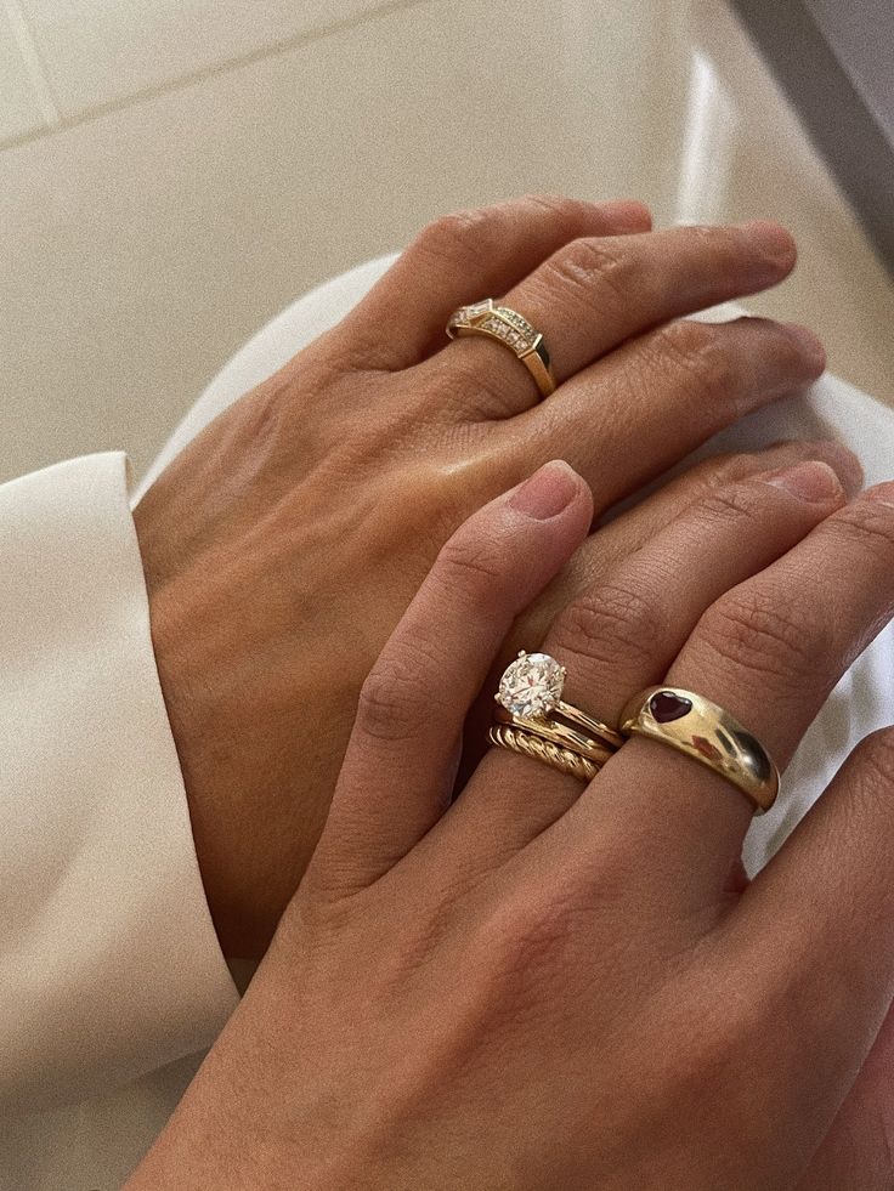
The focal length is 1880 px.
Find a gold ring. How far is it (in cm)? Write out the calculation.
Position in the image: (705, 738)
Edges: (634, 696), (779, 784)
Span in pixels = √((779 − 634)² + (784 − 696)²) = 170 px
Actual span ≈ 2.0 cm
Distance from the camera = focal length × actual span / span in pixels = 1880 × 2.0 / 170 = 22.1 cm
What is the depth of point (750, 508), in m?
0.246
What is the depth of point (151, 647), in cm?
25.2
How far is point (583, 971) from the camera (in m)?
0.214
